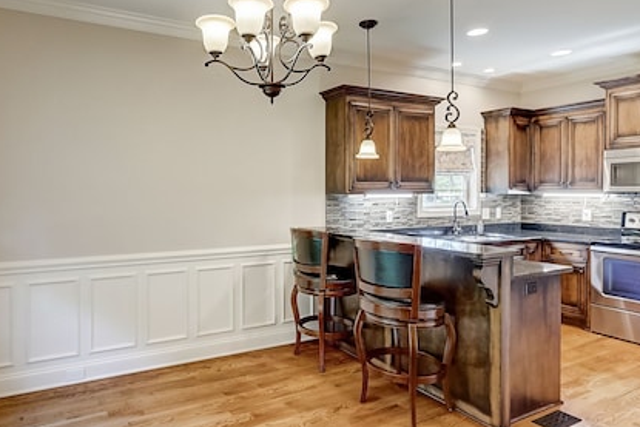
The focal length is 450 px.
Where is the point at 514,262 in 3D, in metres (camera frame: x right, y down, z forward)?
(1.23, 0.31, 3.15)

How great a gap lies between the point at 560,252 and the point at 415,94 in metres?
2.32

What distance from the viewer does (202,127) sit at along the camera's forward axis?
368 centimetres

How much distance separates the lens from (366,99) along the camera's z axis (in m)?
4.37

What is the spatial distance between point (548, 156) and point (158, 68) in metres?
4.67

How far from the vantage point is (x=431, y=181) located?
196 inches

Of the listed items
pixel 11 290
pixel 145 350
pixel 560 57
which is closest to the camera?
pixel 11 290

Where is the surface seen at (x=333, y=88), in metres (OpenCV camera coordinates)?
(0.11, -1.20, 4.29)

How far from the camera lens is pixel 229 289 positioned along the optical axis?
12.8ft

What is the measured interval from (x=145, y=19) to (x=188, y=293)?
2.26 metres

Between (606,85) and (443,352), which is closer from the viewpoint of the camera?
(443,352)

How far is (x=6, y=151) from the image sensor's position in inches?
111

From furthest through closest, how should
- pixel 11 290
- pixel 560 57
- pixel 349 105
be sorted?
pixel 560 57 → pixel 349 105 → pixel 11 290

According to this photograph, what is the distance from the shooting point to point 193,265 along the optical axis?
3.70m

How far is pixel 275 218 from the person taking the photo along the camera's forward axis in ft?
13.7

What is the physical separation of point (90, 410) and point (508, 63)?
5.22 metres

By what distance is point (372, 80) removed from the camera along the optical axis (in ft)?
16.0

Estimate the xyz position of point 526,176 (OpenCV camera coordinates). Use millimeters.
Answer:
(2478, -469, 5938)

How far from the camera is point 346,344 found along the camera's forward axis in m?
4.14

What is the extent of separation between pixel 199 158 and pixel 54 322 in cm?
170

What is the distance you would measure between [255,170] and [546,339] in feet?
8.23

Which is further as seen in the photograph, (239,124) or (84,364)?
(239,124)
